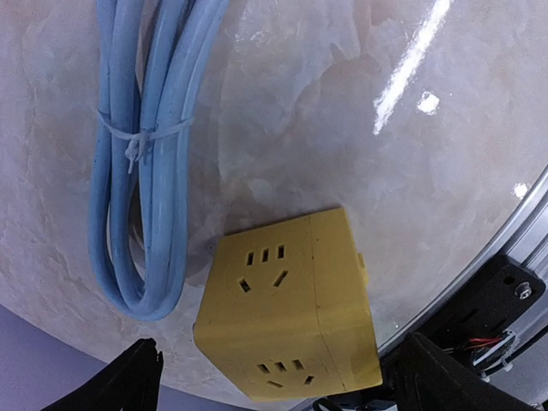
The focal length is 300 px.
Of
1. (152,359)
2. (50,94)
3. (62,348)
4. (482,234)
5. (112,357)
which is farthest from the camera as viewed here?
(62,348)

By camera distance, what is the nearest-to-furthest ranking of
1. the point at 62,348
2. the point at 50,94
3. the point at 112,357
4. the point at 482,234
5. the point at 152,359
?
the point at 152,359, the point at 50,94, the point at 482,234, the point at 112,357, the point at 62,348

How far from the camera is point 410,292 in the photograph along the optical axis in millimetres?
158

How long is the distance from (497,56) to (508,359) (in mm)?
265

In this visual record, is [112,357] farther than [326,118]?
Yes

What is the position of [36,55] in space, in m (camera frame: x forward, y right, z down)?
(0.095, -0.108, -0.068)

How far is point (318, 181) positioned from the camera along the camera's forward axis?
0.124m

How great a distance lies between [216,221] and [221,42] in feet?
0.255

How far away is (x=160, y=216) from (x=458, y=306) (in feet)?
0.558

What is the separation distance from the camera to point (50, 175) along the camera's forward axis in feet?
0.423

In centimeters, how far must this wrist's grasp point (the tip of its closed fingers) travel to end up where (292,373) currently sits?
1.1

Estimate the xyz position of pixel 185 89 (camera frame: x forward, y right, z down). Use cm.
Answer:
(8.4, -2.7, -3.5)

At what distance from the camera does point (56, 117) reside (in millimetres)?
112

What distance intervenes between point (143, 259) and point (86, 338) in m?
0.149

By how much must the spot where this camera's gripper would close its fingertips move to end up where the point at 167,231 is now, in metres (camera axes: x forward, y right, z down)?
(0.001, -0.037, -0.042)

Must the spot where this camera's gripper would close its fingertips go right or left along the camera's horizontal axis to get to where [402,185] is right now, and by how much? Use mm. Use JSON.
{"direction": "right", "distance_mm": 54}

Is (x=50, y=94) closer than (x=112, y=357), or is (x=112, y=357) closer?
(x=50, y=94)

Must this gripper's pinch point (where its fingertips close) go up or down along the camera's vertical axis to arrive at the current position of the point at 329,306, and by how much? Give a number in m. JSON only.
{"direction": "up", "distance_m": 0.021}

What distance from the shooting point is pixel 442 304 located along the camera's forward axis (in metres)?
0.164

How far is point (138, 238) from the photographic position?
14.2 centimetres

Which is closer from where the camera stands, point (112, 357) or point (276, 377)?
point (276, 377)

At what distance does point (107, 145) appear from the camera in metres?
0.091

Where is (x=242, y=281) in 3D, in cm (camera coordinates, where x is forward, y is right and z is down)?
(10.8, -1.2, 2.7)

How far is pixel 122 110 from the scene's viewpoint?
8.0cm

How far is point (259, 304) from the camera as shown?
0.309ft

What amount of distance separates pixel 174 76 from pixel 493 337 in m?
0.259

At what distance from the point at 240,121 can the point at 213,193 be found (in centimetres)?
3.5
